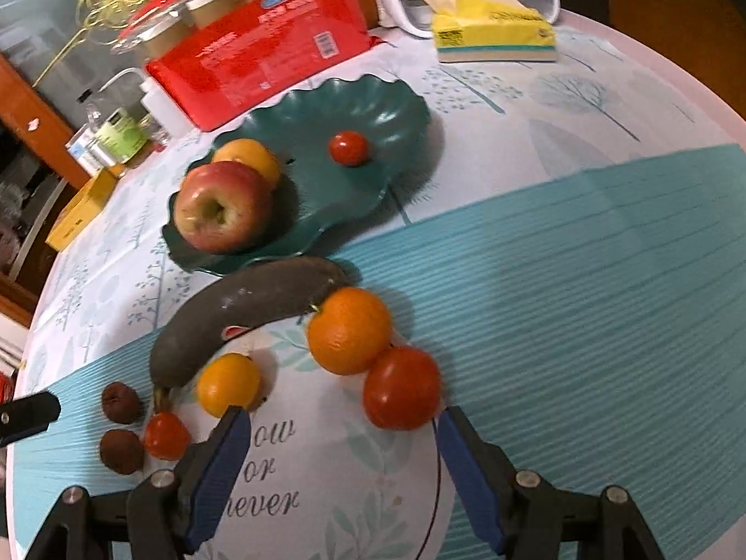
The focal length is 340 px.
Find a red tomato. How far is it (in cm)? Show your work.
Position in the image: (402, 386)
Edge pixels: (402, 346), (402, 429)
Size in pixels = 429 − 346 = 83 px
True size ≈ 3.3 cm
Depth = focal length × true size ÷ size in pixels = 340 × 3.3 ÷ 83 = 13.5 cm
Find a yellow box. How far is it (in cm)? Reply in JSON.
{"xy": [91, 198], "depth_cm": 44.7}
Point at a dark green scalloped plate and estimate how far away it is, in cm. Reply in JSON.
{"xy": [319, 193], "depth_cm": 22.6}
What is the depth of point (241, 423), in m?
0.107
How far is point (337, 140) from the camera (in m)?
0.211
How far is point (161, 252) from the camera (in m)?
0.290
